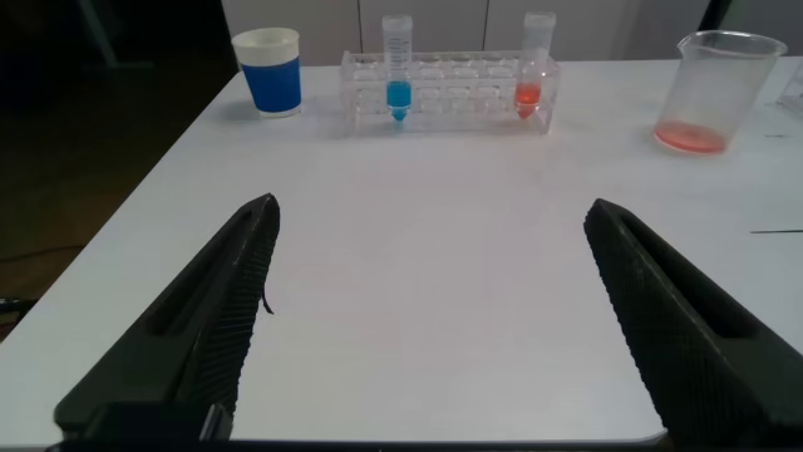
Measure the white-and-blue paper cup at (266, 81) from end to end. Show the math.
Physical size ≈ 10.7 cm
Opposite edges: (264, 29), (268, 116)
Size in pixels = √((268 − 264)² + (116 − 29)²) = 87 px
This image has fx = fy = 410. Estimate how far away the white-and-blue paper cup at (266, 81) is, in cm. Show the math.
Depth = focal length × physical size / size in pixels = 410 × 10.7 / 87 = 50.4 cm
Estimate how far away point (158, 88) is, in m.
2.603
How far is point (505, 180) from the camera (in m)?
0.399
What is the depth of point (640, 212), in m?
0.355
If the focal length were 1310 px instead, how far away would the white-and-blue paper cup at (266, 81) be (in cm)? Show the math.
Depth = focal length × physical size / size in pixels = 1310 × 10.7 / 87 = 161.1 cm
